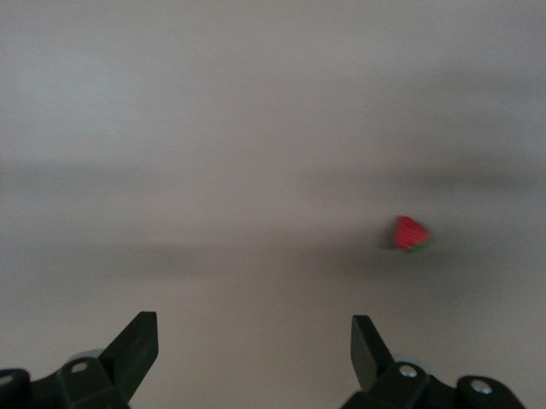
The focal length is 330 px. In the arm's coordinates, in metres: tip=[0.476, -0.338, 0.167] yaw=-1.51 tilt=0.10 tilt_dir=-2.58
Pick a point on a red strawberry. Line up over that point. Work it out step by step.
Red strawberry: at (412, 238)
Spot straight below the gripper: (256, 240)
Gap right in the picture ≈ 0.157 m
Gap up in the picture ≈ -0.003 m
Picture right, in the arm's axes = (cos(yaw), sin(yaw)) = (cos(-1.51), sin(-1.51)) = (0.061, -0.998)
Picture up, in the arm's axes = (-sin(yaw), cos(yaw)) = (0.998, 0.061)
Move = gap right × picture right + gap up × picture up = 0.157 × (0.061, -0.998) + (-0.003) × (0.998, 0.061) = (0.007, -0.157) m
Target = tip + move = (0.476, -0.338) + (0.007, -0.157) = (0.483, -0.495) m
Length of the move = √(0.007² + (-0.157)²) = 0.157 m
Lined up already (within 0.02 m)? 0.157 ≥ 0.02, so no
